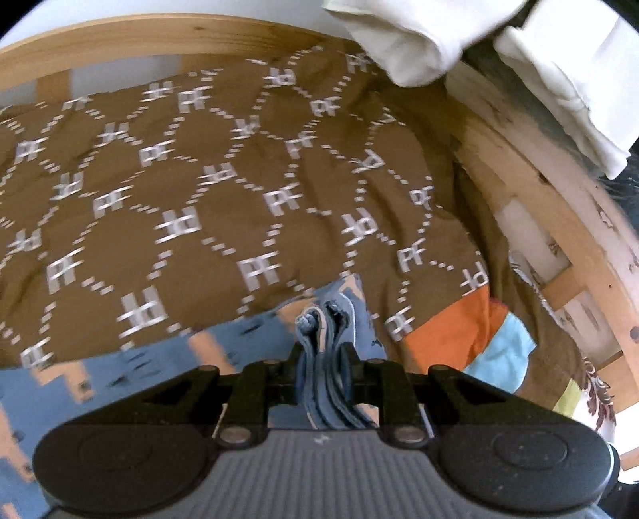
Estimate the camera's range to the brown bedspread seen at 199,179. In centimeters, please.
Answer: Looks like 24.0 cm.
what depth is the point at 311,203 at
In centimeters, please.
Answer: Depth: 26.3 cm.
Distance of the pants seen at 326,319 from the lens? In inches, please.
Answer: The depth is 6.0 in.
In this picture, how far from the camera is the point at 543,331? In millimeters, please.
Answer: Approximately 266 mm.
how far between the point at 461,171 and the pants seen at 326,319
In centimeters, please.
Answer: Looks like 33.3 cm.
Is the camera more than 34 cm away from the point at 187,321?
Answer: no
